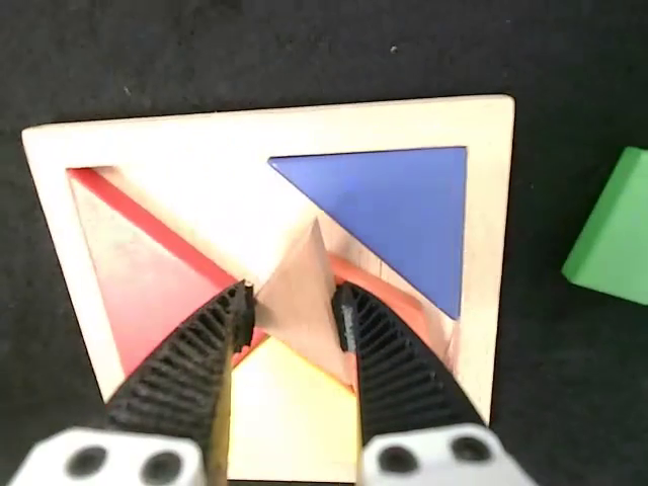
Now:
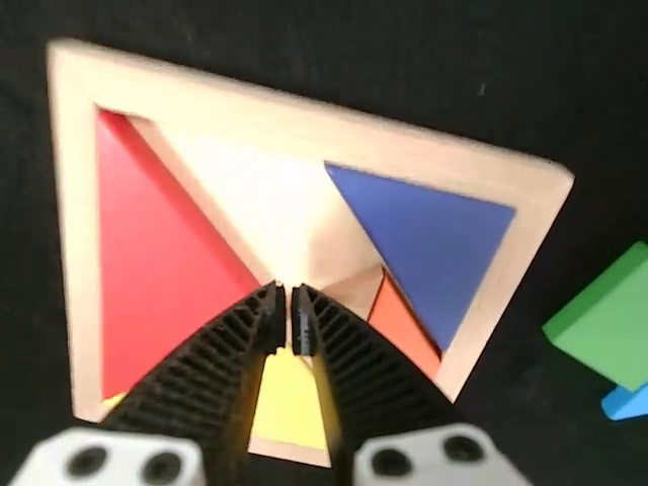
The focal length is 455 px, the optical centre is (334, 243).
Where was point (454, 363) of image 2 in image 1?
[473, 334]
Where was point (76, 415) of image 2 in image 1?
hidden
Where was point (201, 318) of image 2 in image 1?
hidden
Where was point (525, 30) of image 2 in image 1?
out of view
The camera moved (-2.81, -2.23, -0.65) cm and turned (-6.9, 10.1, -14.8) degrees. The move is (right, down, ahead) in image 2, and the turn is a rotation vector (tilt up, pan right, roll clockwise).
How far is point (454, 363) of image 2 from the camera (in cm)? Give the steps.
In image 1: (473, 334)
Lens distortion: small
With the camera's turn undone = (473, 334) rotated by (6.9, -10.1, 14.8) degrees = (369, 297)
Disparity in x = 369 - 454 = -85 px
Pixels from centre = 369 - 334 = 35 px
Depth = (focal length * move right - pixels from centre * move ahead) / disparity = (455 * (-2.81) - 35 * (-0.65)) / (-85) = (-1278.55 - (-22.75)) / (-85) = -1255.8 / (-85) = 14.8 cm
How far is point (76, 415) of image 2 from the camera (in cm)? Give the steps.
In image 1: hidden, so can't triangulate
Depth by eye ~ 16.4 cm
